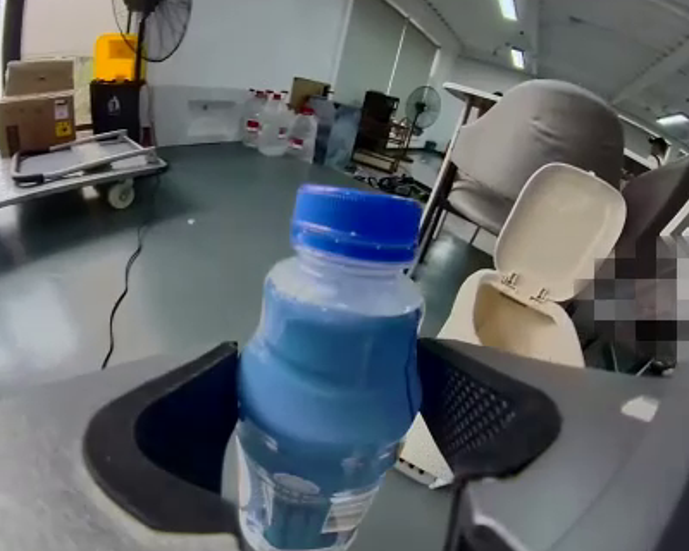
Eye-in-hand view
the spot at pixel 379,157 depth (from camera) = 356.2 centimetres
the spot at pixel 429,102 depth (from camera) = 414.9 centimetres
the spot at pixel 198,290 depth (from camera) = 78.3 centimetres
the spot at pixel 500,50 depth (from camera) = 386.1 centimetres
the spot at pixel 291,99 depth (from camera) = 250.6 centimetres
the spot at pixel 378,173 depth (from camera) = 336.8 centimetres
